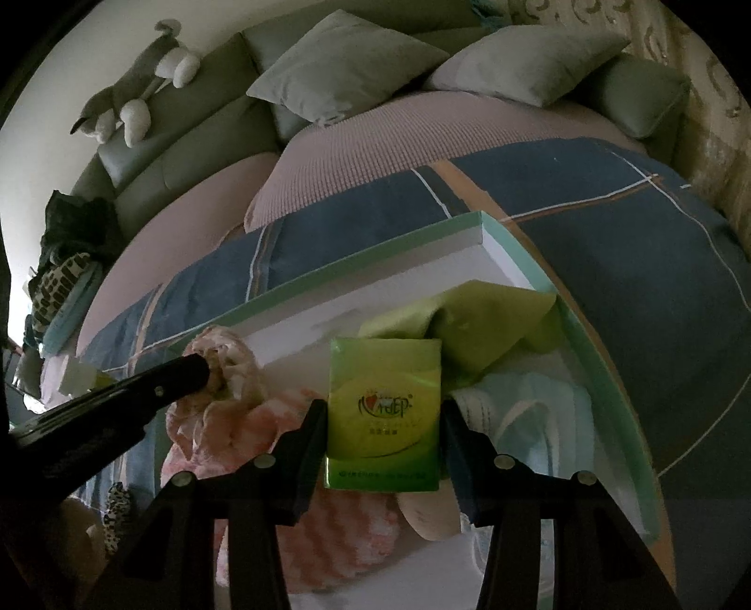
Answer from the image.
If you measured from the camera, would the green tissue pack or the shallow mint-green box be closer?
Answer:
green tissue pack
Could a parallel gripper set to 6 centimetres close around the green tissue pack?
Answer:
Yes
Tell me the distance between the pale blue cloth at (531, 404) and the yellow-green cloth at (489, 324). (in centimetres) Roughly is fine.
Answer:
4
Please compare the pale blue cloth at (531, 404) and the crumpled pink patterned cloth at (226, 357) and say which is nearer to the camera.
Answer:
pale blue cloth
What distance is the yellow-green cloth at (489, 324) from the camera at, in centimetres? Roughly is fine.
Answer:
12
